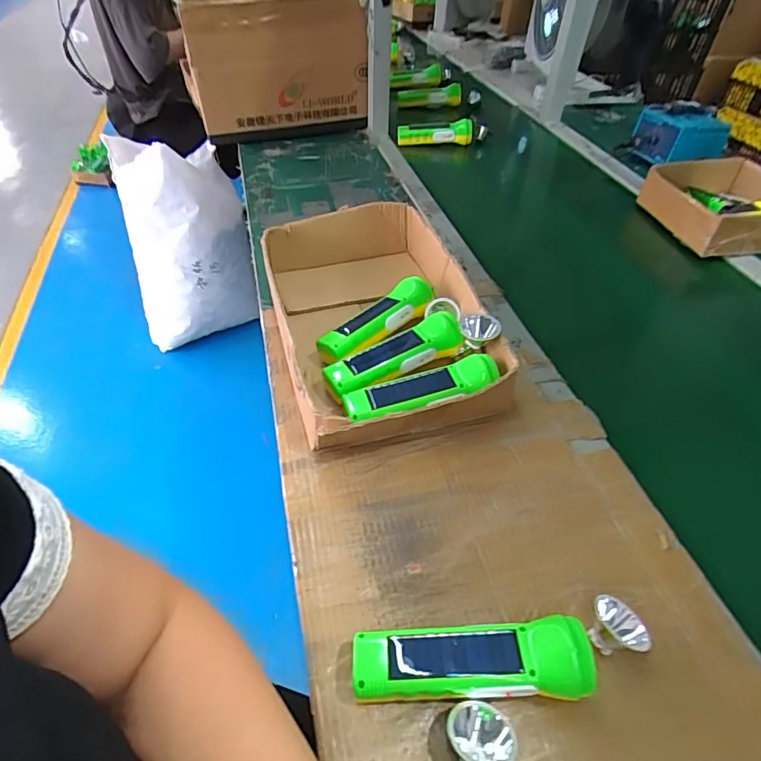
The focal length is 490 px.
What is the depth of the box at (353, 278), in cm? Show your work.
Opposite edges: (362, 204), (419, 434)
Physical span: about 29.7 cm
Span in the image = sqrt((419 - 362)^2 + (434 - 204)^2) = 237 px
Depth = focal length * physical span / span in the image = 490 * 29.7 / 237 = 61.4 cm
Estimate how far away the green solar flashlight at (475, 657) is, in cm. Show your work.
Opposite edges: (351, 662), (595, 657)
Physical span: about 17.5 cm
Span in the image = sqrt((595 - 351)^2 + (662 - 657)^2) = 244 px
Depth = focal length * physical span / span in the image = 490 * 17.5 / 244 = 35.1 cm
